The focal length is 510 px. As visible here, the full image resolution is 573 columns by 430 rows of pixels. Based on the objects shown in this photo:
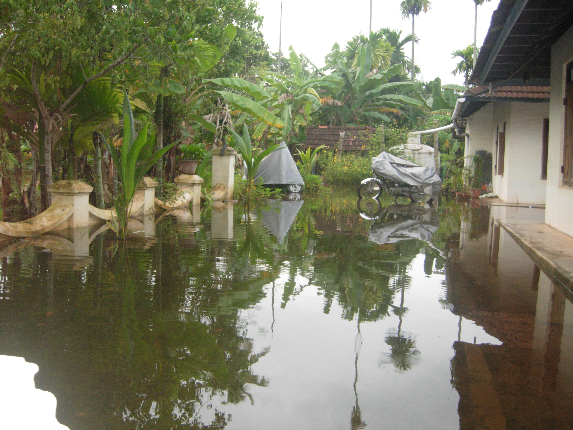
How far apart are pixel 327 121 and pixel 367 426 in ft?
97.0

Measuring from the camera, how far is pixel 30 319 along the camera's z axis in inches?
147

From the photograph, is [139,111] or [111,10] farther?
[139,111]

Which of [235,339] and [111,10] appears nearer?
[235,339]

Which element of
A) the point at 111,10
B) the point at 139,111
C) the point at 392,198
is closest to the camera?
the point at 111,10

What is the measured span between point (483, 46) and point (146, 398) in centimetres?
868

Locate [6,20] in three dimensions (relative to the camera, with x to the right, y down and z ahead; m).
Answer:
(-3.48, -2.42, 6.38)

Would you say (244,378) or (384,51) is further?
(384,51)

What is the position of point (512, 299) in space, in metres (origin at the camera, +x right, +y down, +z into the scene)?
(2.15, 0.80, 4.87)

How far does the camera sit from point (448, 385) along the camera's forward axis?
2.96m

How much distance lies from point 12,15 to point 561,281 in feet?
23.2

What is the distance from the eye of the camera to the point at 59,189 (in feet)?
24.7

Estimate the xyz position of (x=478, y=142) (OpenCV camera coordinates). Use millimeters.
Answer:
(7542, -2848, 20188)

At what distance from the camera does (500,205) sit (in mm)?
14570

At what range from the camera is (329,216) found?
11.6m

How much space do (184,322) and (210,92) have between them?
29.8ft

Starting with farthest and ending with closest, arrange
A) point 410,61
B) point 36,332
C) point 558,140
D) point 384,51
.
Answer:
point 410,61 → point 384,51 → point 558,140 → point 36,332

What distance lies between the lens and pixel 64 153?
9.22 m

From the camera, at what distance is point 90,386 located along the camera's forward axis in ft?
9.07

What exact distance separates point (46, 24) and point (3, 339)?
395 cm

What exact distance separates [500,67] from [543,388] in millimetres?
8711

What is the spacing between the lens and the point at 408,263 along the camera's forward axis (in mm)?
6449

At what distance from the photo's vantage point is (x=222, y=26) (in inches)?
354
